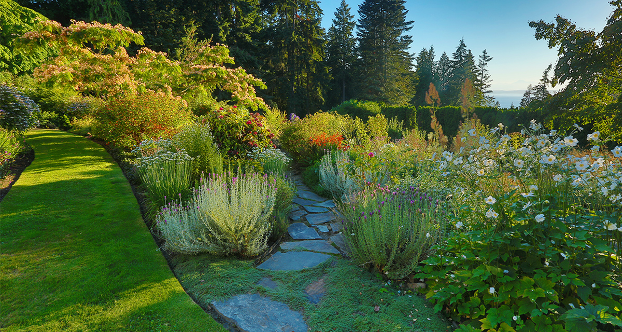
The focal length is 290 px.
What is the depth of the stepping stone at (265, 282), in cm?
247.9
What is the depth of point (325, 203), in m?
4.64
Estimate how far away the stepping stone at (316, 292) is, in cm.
237.7
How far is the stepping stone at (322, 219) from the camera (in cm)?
402.0
